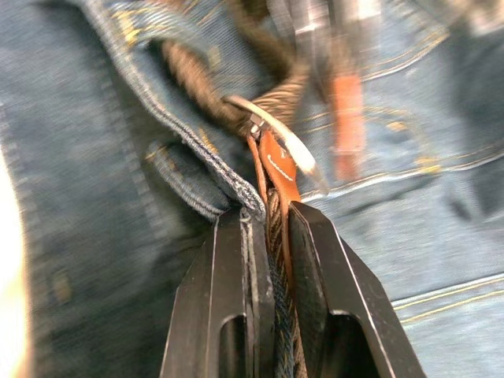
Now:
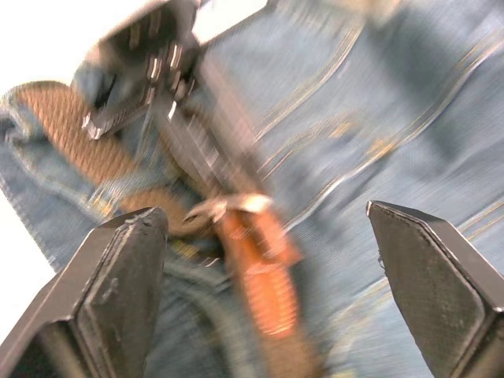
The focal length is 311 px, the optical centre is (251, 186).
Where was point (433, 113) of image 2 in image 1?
[486, 155]
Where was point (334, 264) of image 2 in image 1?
hidden
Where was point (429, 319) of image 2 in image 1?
on the gripper
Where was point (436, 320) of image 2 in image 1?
on the gripper
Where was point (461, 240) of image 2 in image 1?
on the gripper
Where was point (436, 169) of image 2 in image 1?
[471, 212]
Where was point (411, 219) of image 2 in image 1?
on the gripper
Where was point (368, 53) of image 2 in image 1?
[444, 65]
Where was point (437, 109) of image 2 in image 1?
[491, 152]
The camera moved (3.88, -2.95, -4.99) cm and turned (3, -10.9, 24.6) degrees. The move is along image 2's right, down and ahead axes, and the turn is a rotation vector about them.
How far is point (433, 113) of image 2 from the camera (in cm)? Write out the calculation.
In image 1: (486, 155)
Lens distortion: small
Without the rotation = (486, 155) rotated by (-3, 10.9, -24.6) degrees = (550, 43)
Disparity in x = 550 - 433 = 117 px
Pixels from centre = 550 - 251 = 299 px
Depth = (focal length * move right - pixels from centre * move ahead) / disparity = (311 * 3.88 - 299 * (-4.99)) / 117 = (1206.68 - (-1492.01)) / 117 = 2698.69 / 117 = 23.1 cm
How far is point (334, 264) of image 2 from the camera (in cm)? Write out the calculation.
In image 1: hidden, so can't triangulate
Estimated depth ≈ 18.2 cm
